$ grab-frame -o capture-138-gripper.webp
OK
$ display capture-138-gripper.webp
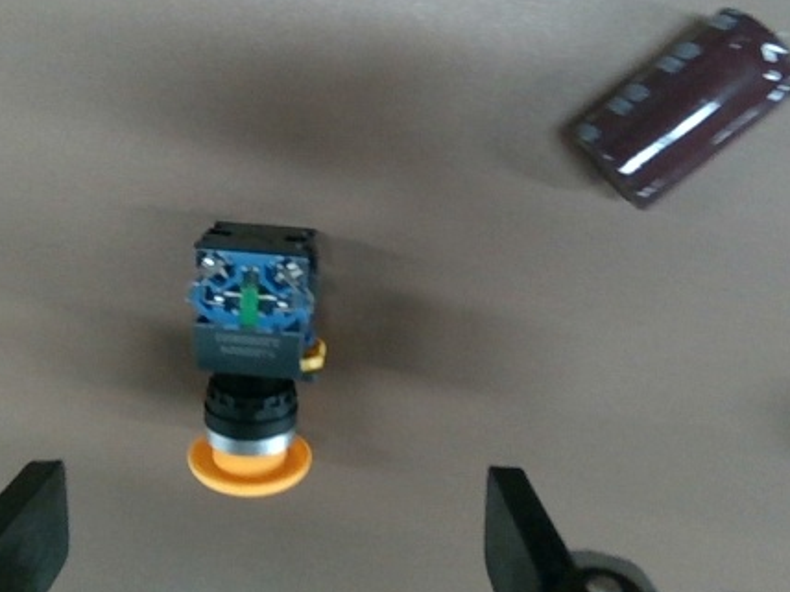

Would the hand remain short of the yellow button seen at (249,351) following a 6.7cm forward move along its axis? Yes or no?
no
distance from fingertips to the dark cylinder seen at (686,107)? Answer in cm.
approx. 13.8cm
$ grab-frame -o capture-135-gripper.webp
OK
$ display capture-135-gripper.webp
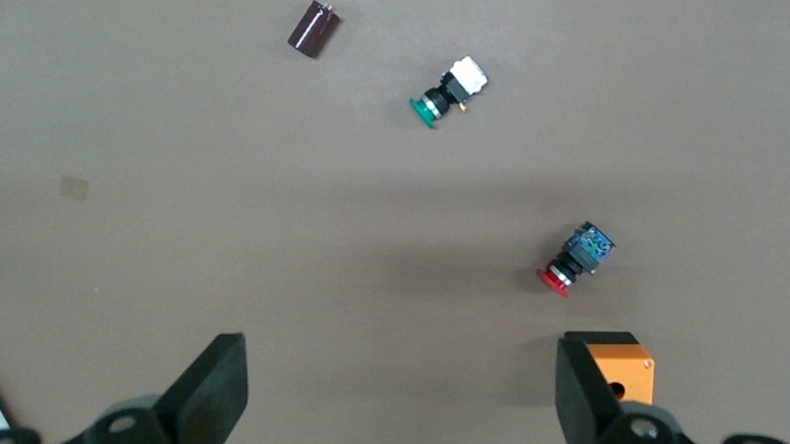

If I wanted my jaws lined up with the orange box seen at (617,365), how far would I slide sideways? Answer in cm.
right 19.1cm
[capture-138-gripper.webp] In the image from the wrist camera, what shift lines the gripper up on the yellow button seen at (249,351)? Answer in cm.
left 1.2cm, then up 1.7cm
